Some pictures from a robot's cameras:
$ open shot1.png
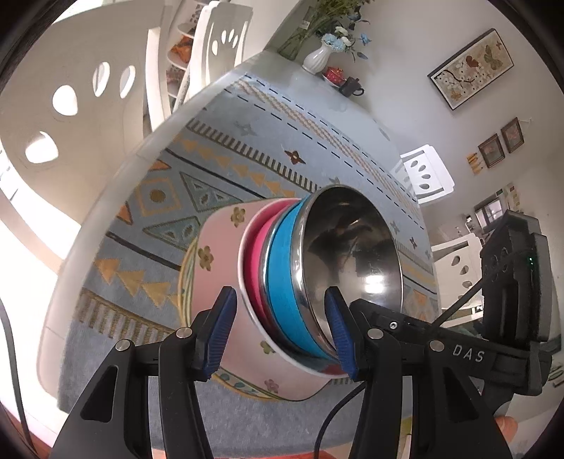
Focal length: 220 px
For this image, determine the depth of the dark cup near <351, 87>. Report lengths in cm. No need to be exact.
81 cm
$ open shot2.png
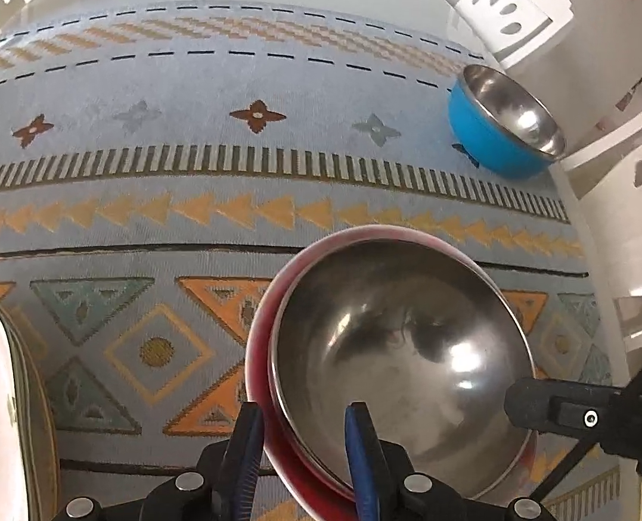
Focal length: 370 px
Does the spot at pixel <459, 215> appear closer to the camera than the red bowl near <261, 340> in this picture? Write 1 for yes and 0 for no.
0
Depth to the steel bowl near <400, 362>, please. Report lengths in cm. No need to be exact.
17 cm
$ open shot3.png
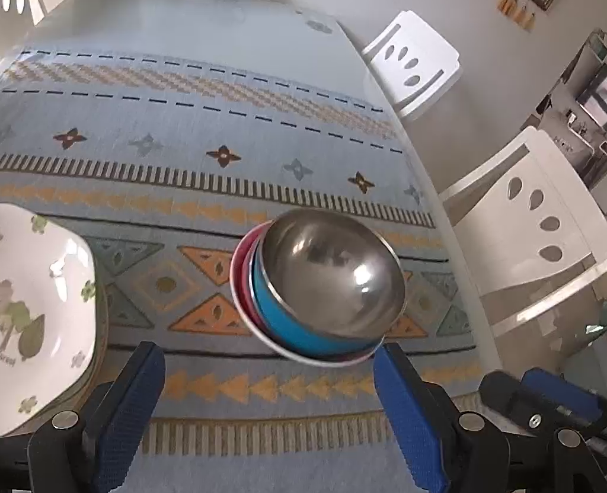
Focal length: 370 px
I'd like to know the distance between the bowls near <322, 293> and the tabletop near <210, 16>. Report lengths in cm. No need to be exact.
75 cm
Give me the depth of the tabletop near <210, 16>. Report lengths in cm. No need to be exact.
71 cm
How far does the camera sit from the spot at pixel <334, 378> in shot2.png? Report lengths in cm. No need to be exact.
16 cm
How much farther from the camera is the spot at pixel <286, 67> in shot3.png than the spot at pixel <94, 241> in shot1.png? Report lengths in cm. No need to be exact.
51 cm
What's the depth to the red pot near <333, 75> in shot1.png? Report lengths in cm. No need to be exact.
76 cm
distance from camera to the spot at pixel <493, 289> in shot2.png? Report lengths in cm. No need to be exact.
16 cm
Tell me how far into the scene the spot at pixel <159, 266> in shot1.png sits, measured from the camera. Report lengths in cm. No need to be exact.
18 cm
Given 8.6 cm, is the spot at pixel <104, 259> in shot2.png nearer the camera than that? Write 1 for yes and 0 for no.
0
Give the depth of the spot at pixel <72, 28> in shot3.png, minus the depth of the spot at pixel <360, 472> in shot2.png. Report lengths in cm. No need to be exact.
43 cm
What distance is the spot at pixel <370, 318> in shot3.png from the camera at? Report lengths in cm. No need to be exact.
27 cm
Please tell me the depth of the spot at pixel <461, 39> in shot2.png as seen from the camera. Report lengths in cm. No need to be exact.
48 cm
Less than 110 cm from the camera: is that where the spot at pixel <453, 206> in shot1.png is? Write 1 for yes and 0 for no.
0
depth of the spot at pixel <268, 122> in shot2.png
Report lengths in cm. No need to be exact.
28 cm
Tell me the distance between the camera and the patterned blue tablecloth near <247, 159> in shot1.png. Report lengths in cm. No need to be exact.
30 cm
